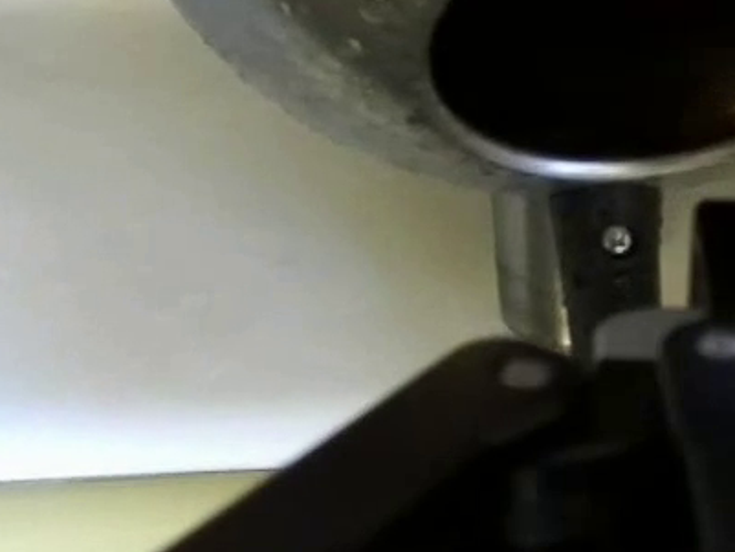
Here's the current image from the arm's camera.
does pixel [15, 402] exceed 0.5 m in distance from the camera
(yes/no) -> No.
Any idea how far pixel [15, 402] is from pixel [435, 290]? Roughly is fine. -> 0.09 m.
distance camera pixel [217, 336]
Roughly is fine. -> 0.30 m.
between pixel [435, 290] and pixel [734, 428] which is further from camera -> Pixel [435, 290].
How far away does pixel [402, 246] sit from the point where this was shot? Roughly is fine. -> 0.31 m.
